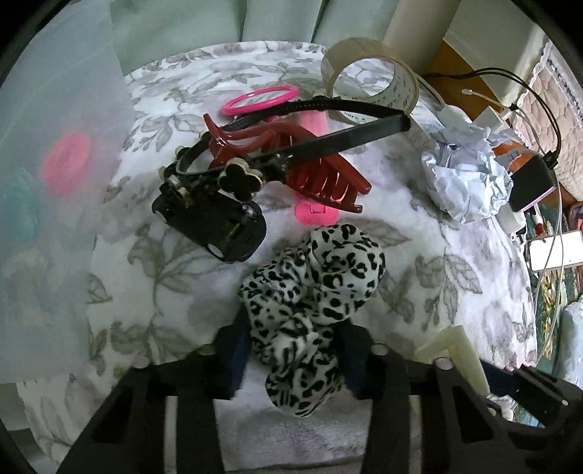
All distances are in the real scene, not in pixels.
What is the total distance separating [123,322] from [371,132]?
17.9 centimetres

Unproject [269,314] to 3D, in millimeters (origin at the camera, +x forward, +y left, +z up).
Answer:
(103, 10, -31)

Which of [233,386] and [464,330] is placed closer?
[233,386]

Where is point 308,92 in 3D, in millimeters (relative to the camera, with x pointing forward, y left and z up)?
(205, -21, 173)

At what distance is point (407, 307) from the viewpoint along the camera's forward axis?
0.435 ft

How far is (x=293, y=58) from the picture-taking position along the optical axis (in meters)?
0.241

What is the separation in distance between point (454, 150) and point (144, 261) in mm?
243

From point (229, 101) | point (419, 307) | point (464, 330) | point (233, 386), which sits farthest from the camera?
point (229, 101)

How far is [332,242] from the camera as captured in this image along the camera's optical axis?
0.109 m

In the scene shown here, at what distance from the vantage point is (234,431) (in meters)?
0.096

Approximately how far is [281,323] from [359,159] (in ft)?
0.480

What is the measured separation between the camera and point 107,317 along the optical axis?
113 mm

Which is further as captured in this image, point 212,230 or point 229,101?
point 229,101

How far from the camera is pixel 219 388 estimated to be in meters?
0.065

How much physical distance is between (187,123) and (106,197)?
0.335 feet

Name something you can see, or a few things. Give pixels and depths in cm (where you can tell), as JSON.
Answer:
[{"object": "translucent container", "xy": [55, 182]}, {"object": "pink ring", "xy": [261, 98]}, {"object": "flowered blanket", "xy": [419, 226], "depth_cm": 15.6}, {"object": "black clip", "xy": [219, 226], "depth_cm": 11.4}, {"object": "black-and-white leopard-print scrunchie", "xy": [313, 277], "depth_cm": 10.7}, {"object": "black headband", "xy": [328, 139], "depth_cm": 8.2}]

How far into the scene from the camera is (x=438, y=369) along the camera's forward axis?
0.062m

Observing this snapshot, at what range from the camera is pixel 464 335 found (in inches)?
3.48
